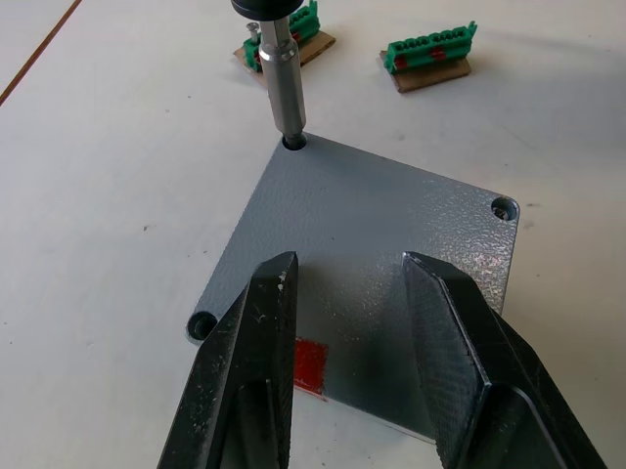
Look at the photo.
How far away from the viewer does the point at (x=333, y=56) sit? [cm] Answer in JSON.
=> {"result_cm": 22}
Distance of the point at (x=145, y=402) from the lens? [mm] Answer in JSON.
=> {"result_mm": 141}
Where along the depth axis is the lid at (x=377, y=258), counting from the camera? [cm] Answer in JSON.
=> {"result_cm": 11}
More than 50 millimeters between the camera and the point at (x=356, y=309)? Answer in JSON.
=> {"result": true}
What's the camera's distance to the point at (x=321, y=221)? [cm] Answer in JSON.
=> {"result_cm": 11}
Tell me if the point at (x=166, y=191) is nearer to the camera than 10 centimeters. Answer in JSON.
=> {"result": false}
